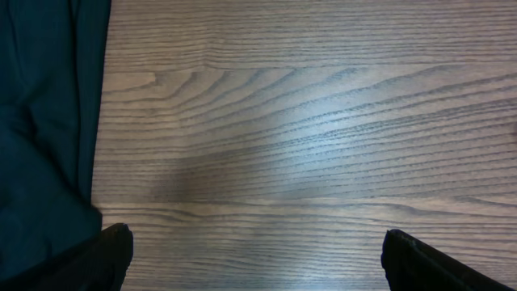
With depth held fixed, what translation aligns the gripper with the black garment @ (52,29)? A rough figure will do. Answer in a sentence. You'd go 19 cm left and 6 cm up.
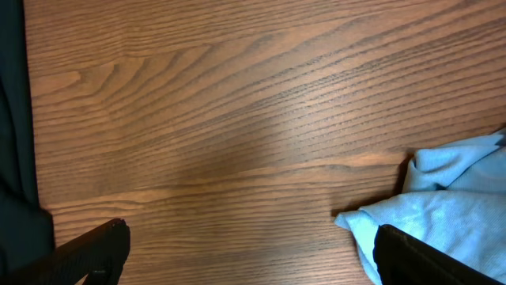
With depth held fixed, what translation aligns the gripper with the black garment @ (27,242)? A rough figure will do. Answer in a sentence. You'd go 21 cm left and 12 cm down.
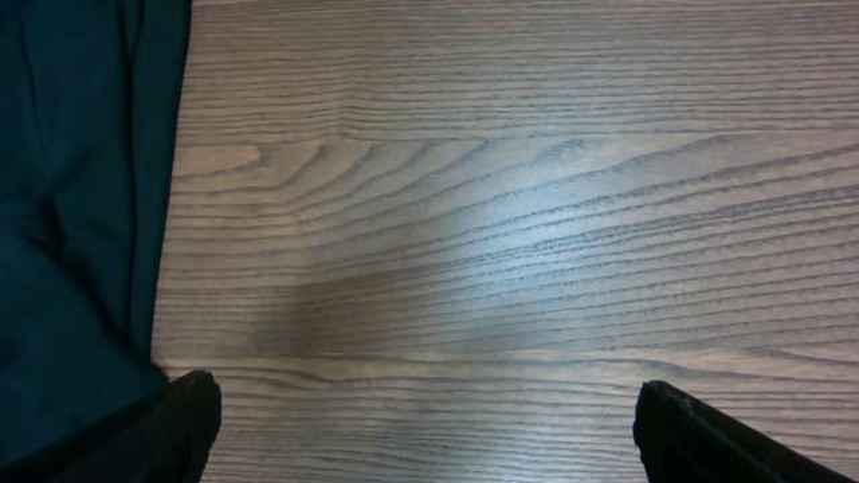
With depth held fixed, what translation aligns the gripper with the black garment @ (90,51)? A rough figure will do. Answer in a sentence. You'd go 19 cm left and 6 cm up.
